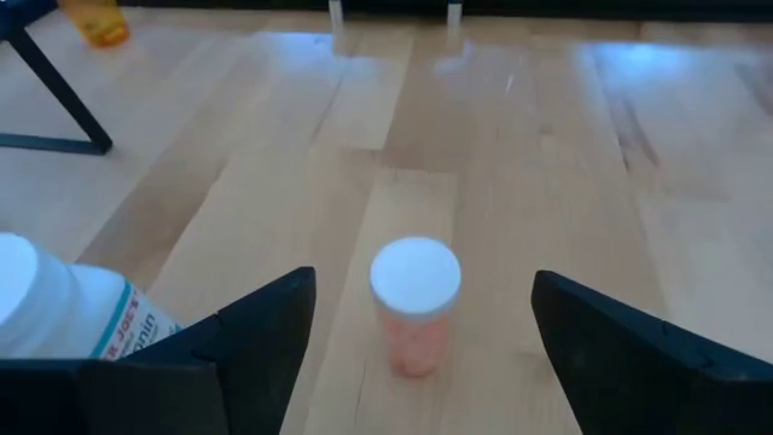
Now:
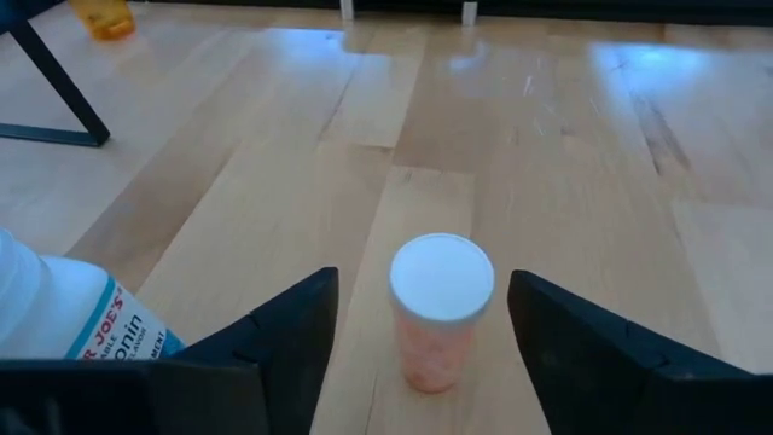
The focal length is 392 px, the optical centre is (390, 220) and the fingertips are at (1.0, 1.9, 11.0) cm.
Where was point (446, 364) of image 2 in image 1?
[424, 351]
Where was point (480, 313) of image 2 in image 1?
[449, 305]
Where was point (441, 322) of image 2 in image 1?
[415, 314]
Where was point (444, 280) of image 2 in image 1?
[418, 278]
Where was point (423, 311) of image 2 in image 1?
[399, 305]
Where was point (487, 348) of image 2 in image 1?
[465, 336]
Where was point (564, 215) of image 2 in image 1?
[538, 212]
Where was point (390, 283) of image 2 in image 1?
[371, 280]
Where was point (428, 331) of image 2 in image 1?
[406, 323]
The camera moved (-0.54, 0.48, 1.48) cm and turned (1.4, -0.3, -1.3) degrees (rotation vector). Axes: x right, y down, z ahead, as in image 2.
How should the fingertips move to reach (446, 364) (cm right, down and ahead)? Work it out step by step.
Same point in image 1: (424, 351)
Lens distortion: small
With the camera's turn undone = (424, 351) rotated by (-1.4, 0.3, 1.3) degrees = (423, 363)
Disparity in x = 423 - 446 = -23 px
Pixels from centre = 423 - 390 = 33 px
Depth = (focal length * move right - pixels from centre * move ahead) / disparity = (392 * (-0.54) - 33 * 1.48) / (-23) = (-211.68 - 48.84) / (-23) = -260.52 / (-23) = 11.3 cm
Right of the camera = (x - centre x) * depth / focal length = (446 - 390) * 11.3 / 392 = 1.6 cm
Down from the camera = (y - centre y) * depth / focal length = (364 - 220) * 11.3 / 392 = 4.2 cm
Offset = (right, down, depth) - fingertips = (1.6, 4.2, 11.3) - (1.0, 1.9, 11.0) = (0.6, 2.3, 0.3) cm
Would closing now pinch that exact spot? no
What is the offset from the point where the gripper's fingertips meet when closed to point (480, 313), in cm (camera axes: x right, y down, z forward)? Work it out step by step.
Same point in image 1: (449, 305)
Lens distortion: small
With the camera's turn undone = (449, 305) rotated by (-1.4, 0.3, 1.3) degrees = (449, 317)
Disparity in x = 449 - 480 = -31 px
Pixels from centre = 449 - 390 = 59 px
Depth = (focal length * move right - pixels from centre * move ahead) / disparity = (392 * (-0.54) - 59 * 1.48) / (-31) = (-211.68 - 87.32) / (-31) = -299 / (-31) = 9.6 cm
Right of the camera = (x - centre x) * depth / focal length = (480 - 390) * 9.6 / 392 = 2.2 cm
Down from the camera = (y - centre y) * depth / focal length = (313 - 220) * 9.6 / 392 = 2.3 cm
Offset = (right, down, depth) - fingertips = (2.2, 2.3, 9.6) - (1.0, 1.9, 11.0) = (1.2, 0.4, -1.4) cm
Would closing now pinch that exact spot? yes
